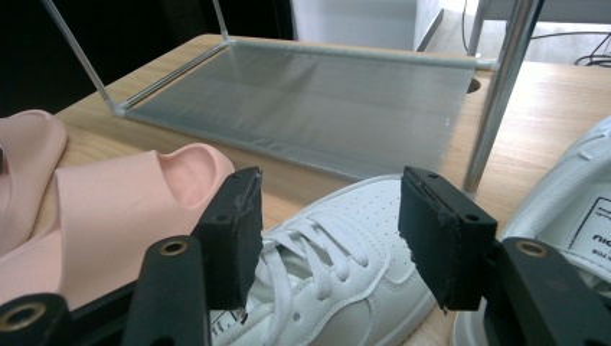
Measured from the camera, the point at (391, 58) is 465 millimetres away.
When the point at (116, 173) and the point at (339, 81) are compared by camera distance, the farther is the point at (339, 81).
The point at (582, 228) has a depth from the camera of 168 millimetres.
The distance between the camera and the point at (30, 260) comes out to 249 millimetres.
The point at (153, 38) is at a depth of 1257 millimetres.
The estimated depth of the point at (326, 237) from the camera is 170 millimetres.
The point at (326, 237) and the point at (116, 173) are 180 millimetres apart.
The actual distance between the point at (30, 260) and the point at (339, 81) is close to 384 millimetres.
